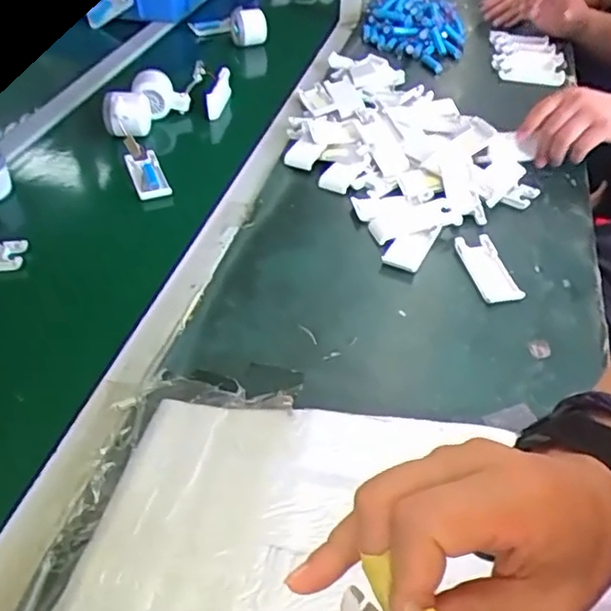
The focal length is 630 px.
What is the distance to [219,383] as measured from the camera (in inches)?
22.62

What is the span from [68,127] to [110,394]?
24.91 inches

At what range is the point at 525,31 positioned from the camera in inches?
46.63

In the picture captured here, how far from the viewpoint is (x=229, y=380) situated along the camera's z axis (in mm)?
576

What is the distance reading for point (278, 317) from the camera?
0.636 meters

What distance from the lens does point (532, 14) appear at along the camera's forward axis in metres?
1.131

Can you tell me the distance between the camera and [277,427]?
20.48 inches

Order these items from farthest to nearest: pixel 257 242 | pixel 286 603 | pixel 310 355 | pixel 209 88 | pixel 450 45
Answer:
1. pixel 450 45
2. pixel 209 88
3. pixel 257 242
4. pixel 310 355
5. pixel 286 603

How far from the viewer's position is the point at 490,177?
0.794 meters

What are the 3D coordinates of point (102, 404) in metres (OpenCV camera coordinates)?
(-0.174, 0.085, 0.544)

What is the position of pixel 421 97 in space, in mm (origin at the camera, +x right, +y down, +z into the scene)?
(168, -302, 921)

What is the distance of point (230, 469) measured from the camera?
1.633ft

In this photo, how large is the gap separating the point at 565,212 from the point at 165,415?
0.540m

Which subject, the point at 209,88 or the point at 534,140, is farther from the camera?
the point at 209,88

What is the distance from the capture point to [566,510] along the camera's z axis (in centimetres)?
21.5

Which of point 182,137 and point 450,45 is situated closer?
point 182,137

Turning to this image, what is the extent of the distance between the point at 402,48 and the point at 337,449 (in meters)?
0.838

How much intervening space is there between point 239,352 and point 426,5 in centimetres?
89.5

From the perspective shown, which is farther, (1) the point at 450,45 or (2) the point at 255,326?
(1) the point at 450,45

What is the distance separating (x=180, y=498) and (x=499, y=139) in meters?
0.623

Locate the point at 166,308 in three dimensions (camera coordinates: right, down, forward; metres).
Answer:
(-0.138, 0.003, 0.630)

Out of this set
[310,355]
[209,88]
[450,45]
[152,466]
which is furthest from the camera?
[450,45]

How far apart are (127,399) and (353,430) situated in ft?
0.638
